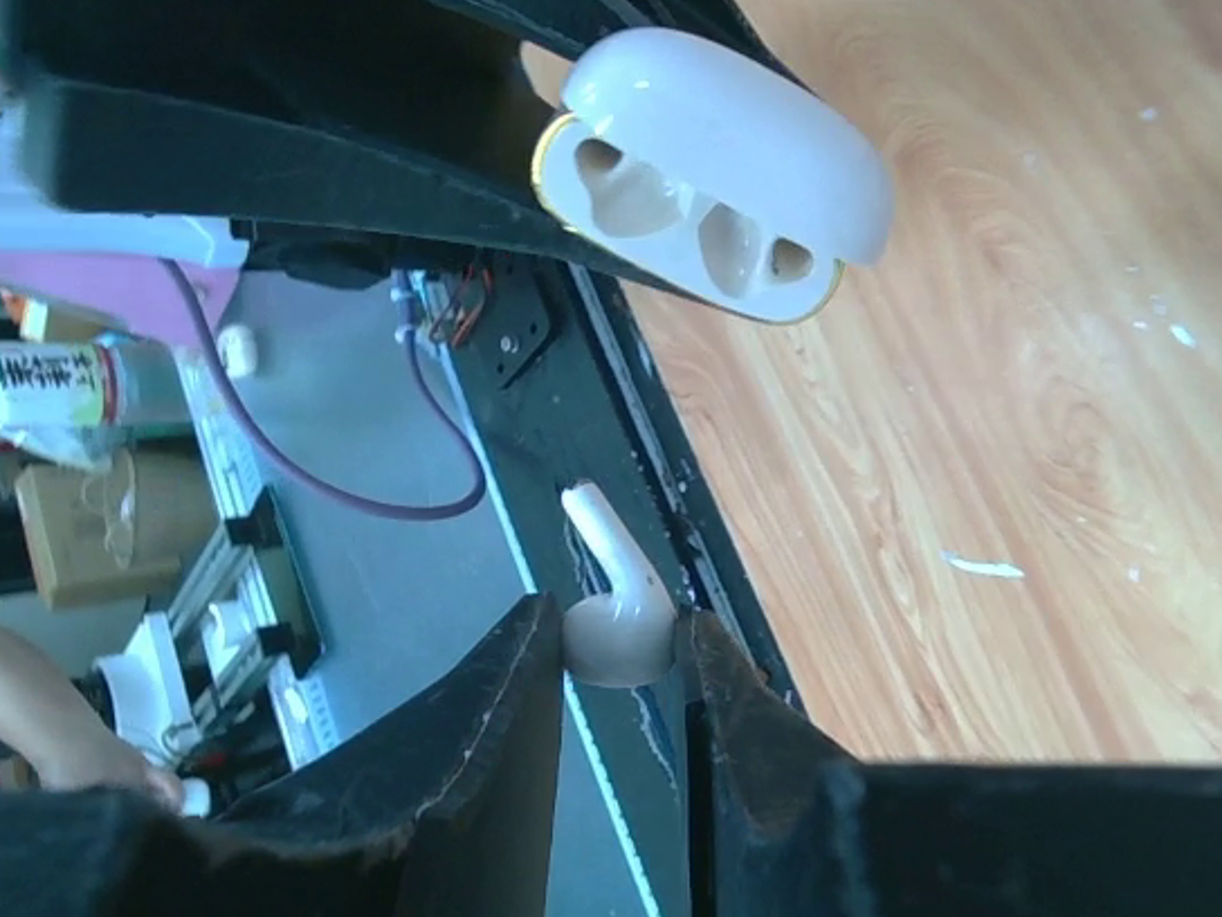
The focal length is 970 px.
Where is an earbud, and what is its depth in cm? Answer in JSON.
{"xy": [616, 610], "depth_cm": 14.0}
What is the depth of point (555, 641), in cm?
12.8
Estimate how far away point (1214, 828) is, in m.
0.033
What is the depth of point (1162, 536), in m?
0.313
